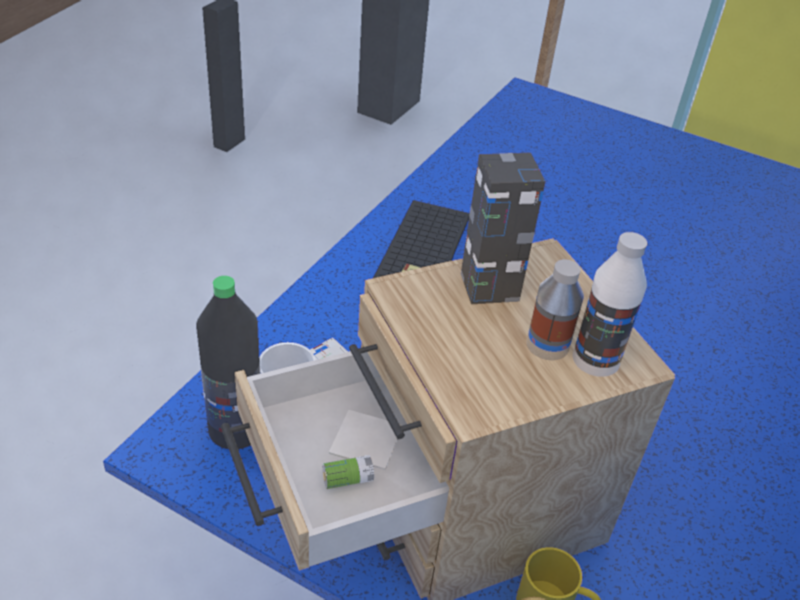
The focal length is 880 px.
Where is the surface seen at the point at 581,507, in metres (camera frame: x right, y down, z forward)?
(0.247, 0.283, 1.195)

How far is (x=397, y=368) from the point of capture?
1085 mm

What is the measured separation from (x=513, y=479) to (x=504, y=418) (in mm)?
110

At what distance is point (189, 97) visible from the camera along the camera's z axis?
12.559 feet

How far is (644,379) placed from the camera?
1.065 m

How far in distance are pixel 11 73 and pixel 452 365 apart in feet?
11.483

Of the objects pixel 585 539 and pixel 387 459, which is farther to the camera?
pixel 585 539

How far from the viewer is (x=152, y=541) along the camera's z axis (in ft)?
7.184

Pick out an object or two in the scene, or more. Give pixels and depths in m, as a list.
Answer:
- battery (348, 472): 1.105 m
- box (501, 226): 1.064 m

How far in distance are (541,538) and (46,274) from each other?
2.215m

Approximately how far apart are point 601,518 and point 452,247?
2.332ft

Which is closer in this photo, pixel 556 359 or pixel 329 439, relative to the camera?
pixel 556 359

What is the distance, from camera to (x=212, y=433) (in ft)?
4.524

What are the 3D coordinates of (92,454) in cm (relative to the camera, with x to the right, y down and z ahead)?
(-83.2, 41.8, 237.4)

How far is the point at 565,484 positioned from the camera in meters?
1.134

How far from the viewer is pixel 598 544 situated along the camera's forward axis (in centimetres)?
129.8

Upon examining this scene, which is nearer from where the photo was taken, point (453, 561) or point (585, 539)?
point (453, 561)

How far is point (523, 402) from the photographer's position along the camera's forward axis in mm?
1023
